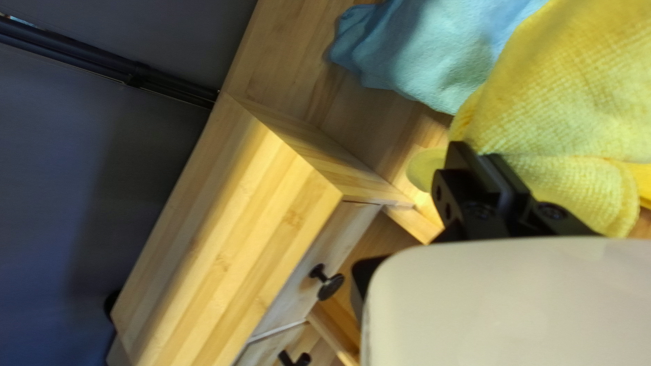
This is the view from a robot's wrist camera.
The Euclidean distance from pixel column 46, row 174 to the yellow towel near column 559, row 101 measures sixty-five centimetres.
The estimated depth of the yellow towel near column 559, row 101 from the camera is twelve centimetres.
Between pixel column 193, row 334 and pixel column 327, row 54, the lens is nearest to pixel column 193, row 334.
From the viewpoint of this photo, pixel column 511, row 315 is six centimetres away.
